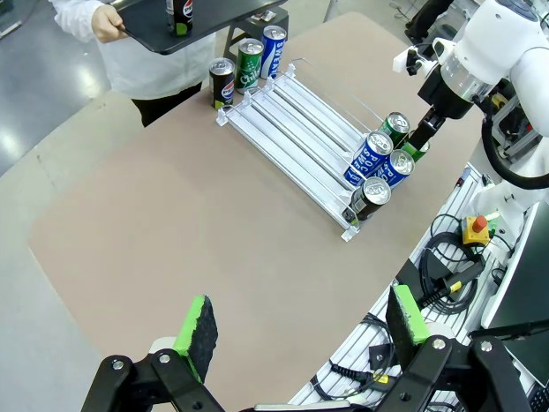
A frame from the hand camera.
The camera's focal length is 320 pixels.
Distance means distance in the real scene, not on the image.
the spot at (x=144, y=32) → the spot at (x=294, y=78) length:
15 inches
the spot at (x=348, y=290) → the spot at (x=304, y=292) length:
3 inches
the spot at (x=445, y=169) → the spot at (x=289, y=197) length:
17 inches
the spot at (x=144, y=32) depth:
21 inches
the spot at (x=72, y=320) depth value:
47 inches
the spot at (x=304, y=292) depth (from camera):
23 inches
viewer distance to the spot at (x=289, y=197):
25 inches
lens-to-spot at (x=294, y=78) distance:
30 inches
